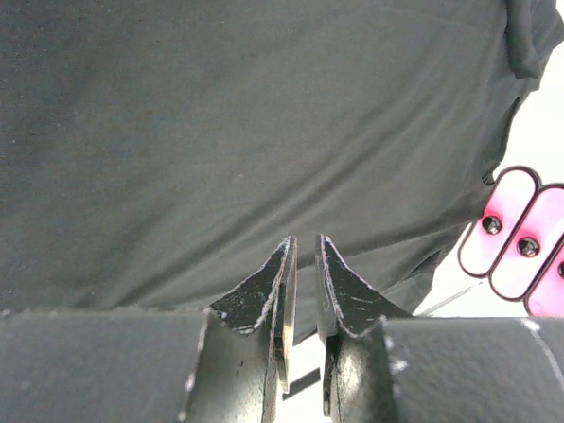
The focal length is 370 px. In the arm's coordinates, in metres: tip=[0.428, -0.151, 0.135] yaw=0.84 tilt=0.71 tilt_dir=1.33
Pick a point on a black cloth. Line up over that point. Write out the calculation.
Black cloth: pixel (199, 117)
Spot straight below the gripper: (187, 142)
Offset right in the picture ~ 0.010 m
Offset up in the picture ~ 0.014 m
Picture right, in the arm's axes = (cos(yaw), sin(yaw)) = (cos(0.84), sin(0.84)) = (0.667, 0.745)
Picture up, in the arm's axes = (-sin(yaw), cos(yaw)) = (-0.745, 0.667)
Move = offset right * picture right + offset up * picture up = 0.010 * (0.667, 0.745) + 0.014 * (-0.745, 0.667) = (-0.004, 0.017) m
Target = tip + move = (0.428, -0.151) + (-0.004, 0.017) = (0.424, -0.134) m
Length of the move = sqrt((-0.004)**2 + 0.017**2) = 0.017 m
Lined up to begin with (within 0.02 m)? 0.017 < 0.02, so yes
